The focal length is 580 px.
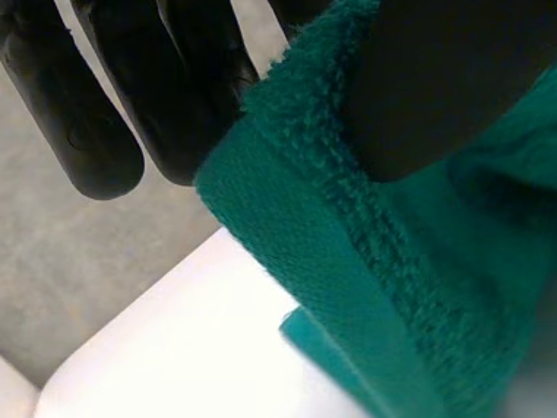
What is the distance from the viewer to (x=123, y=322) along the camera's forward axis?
0.647 m

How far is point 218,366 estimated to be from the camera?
433 mm

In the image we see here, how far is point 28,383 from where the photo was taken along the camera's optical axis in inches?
25.62

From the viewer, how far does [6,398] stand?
1.968 feet

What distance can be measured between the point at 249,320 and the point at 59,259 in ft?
0.989

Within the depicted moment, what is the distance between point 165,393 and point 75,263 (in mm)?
264

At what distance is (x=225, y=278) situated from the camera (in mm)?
557

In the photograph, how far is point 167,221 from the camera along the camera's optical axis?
674mm

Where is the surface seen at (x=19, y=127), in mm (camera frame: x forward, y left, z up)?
(608, 281, 88)

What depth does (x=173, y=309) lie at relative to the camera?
1.897 feet

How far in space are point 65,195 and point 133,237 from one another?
91 millimetres

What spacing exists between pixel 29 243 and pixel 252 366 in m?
0.360

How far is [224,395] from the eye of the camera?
1.308 ft

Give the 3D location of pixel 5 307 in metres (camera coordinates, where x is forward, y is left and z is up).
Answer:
(0.649, 0.314, -0.113)

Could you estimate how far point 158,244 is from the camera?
0.677 metres

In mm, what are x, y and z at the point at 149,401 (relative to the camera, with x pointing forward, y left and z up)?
(460, 103, -154)
